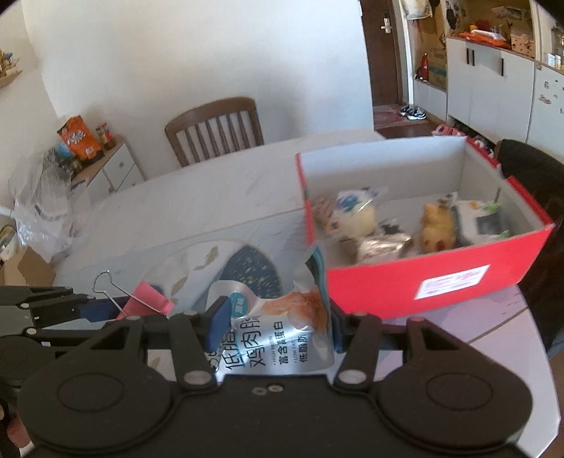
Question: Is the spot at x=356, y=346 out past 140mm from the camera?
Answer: No

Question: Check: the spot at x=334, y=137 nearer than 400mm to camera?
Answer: No

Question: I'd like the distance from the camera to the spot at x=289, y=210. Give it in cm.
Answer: 44.7cm

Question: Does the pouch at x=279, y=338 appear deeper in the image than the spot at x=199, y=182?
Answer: No

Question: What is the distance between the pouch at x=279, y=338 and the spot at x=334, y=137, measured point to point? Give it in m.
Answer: 0.591m

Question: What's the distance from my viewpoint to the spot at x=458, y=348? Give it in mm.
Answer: 61mm

